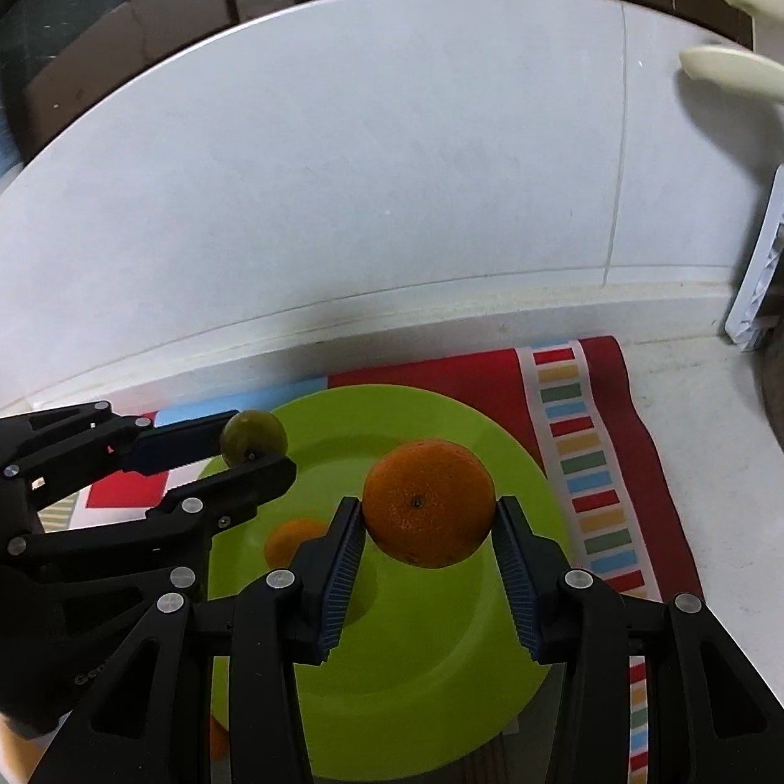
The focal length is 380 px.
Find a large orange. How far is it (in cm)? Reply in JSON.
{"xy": [428, 498], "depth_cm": 10.5}
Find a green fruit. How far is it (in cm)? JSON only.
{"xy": [251, 434], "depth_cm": 13.7}
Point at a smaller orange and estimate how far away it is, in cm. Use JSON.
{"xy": [289, 535], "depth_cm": 16.9}
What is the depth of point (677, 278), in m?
0.238
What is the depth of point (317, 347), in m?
0.245
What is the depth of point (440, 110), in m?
0.153
